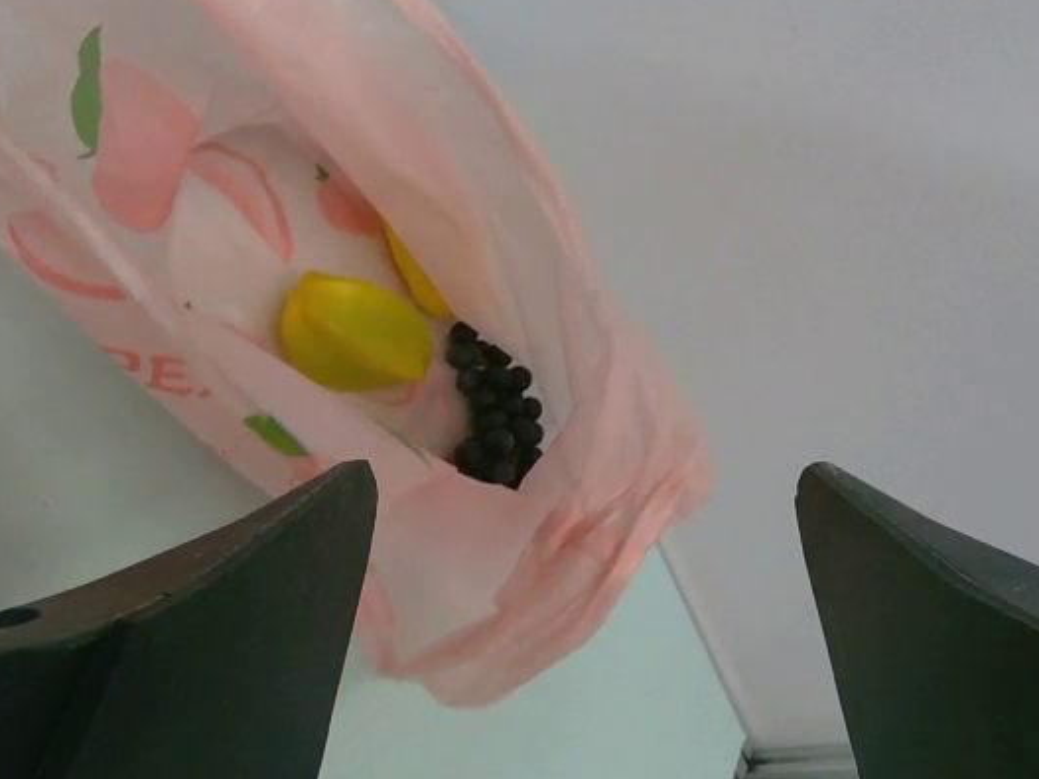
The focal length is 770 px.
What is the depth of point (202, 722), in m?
0.085
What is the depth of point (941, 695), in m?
0.089
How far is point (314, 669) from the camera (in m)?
0.118
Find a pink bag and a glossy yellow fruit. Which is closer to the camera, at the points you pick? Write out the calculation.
Pink bag: pixel (162, 73), depth ≈ 34.5 cm
Glossy yellow fruit: pixel (351, 336), depth ≈ 39.7 cm
Depths: 34.5 < 39.7
Closer to the camera: pink bag
